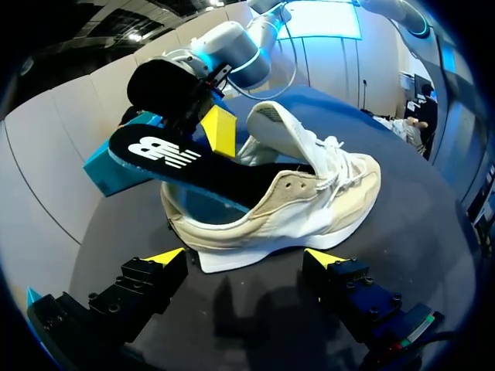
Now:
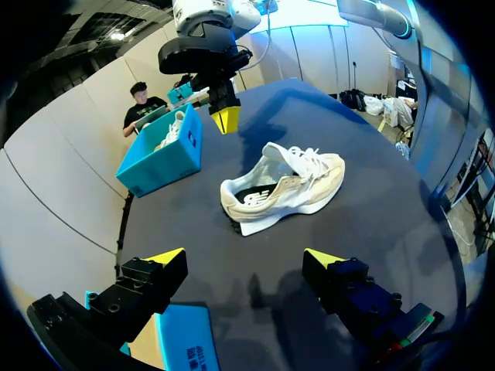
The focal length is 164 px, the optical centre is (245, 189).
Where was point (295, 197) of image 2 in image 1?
[304, 219]
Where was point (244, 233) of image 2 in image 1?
[204, 269]
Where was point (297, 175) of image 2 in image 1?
[311, 173]
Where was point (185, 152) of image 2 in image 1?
hidden
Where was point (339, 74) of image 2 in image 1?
[349, 92]
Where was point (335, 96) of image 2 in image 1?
hidden
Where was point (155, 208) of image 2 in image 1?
[117, 211]
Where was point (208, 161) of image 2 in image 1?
hidden
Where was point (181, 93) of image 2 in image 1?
hidden
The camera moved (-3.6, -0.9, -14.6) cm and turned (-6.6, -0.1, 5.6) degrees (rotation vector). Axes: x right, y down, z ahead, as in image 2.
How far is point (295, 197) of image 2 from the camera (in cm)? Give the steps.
In image 1: (304, 219)
Lens distortion: small
Without the rotation = (304, 219) rotated by (6.6, 0.1, -5.6) degrees = (305, 194)
Shift in x = 305 - 295 = 10 px
Pixels from centre = 305 - 245 = 60 px
Depth = (focal length * move right - pixels from centre * move ahead) / shift = (164 * (-3.6) - 60 * (-14.6)) / 10 = (-590.4 - (-876)) / 10 = 285.6 / 10 = 28.6 cm
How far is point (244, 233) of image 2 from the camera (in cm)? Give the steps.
In image 1: (204, 269)
Lens distortion: too large to triangulate
Estimated depth ≈ 33.9 cm
